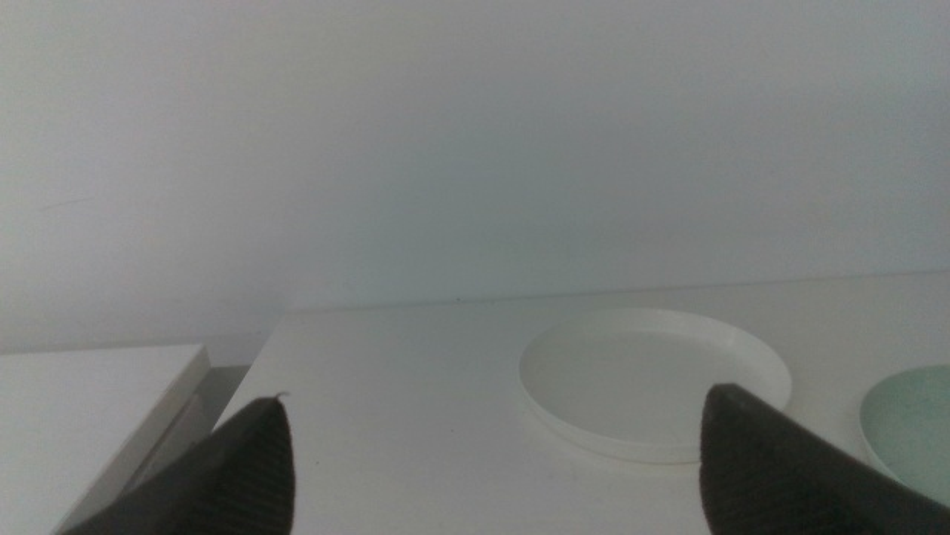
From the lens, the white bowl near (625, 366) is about 510mm away.
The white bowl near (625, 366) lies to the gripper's right.
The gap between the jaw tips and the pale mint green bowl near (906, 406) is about 418mm.
